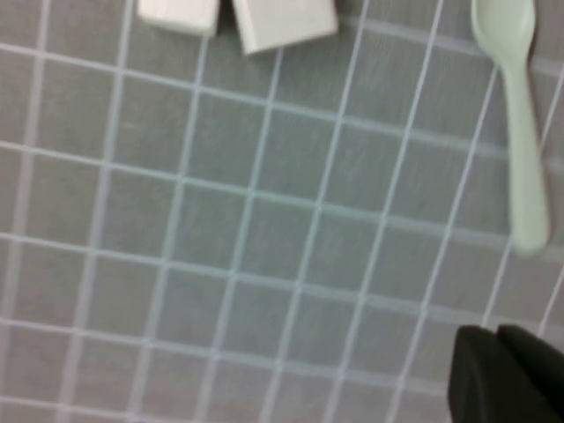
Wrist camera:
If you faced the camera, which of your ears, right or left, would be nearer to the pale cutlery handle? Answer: left
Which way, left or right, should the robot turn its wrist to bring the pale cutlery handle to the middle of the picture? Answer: right
